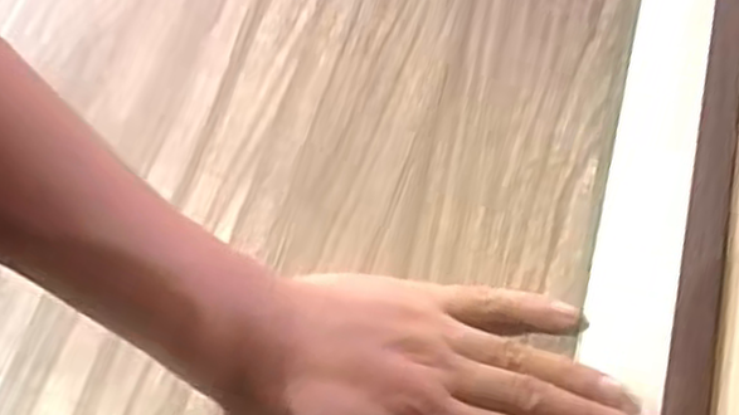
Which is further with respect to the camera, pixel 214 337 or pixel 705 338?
pixel 705 338

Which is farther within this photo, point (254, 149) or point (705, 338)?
point (254, 149)

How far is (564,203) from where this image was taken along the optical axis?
487 millimetres

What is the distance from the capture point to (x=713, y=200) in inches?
20.30

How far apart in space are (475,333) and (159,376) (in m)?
0.148

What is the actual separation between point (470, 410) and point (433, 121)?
0.593 ft

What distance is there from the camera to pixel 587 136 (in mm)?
510

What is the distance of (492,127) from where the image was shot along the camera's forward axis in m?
0.517

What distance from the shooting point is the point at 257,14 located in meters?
0.579

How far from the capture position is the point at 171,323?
394 mm

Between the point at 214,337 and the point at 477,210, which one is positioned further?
the point at 477,210

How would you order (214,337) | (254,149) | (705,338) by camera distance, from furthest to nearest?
(254,149) → (705,338) → (214,337)

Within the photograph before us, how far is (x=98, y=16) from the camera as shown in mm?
597

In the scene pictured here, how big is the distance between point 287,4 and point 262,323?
24.9 cm

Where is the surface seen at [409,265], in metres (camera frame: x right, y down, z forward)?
(0.022, 0.030, 0.484)

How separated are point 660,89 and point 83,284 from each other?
0.718m

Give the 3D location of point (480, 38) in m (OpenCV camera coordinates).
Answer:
(0.066, -0.101, 0.551)

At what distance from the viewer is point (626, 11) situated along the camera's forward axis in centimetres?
55.8

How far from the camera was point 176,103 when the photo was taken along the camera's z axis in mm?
552

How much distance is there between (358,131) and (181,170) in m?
0.097

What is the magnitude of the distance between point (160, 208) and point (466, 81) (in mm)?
204

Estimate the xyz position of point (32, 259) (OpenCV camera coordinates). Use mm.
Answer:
(-124, 20, 381)

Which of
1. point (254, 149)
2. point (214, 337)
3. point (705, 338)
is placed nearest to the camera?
point (214, 337)
